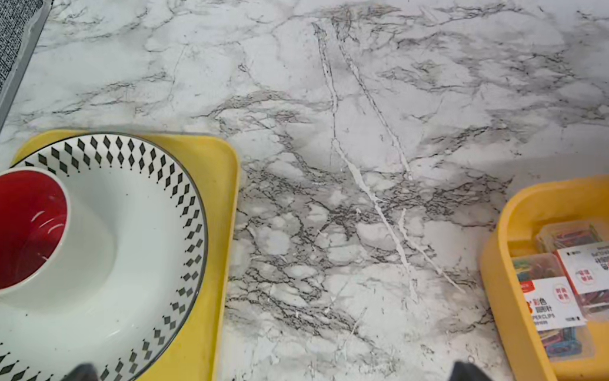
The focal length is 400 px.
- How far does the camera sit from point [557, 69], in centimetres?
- Point [557, 69] lies at roughly 42.7 centimetres from the camera.
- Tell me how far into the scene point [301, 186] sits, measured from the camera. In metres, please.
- Seen from the camera, point [301, 186] lies at a depth of 0.359 metres.
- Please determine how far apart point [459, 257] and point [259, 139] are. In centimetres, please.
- The distance from point [459, 257] to point [259, 139] is 19.7 centimetres.
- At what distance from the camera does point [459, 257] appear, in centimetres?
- Point [459, 257] is at a depth of 34.4 centimetres.
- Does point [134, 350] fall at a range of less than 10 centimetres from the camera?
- No
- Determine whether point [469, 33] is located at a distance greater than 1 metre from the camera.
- No
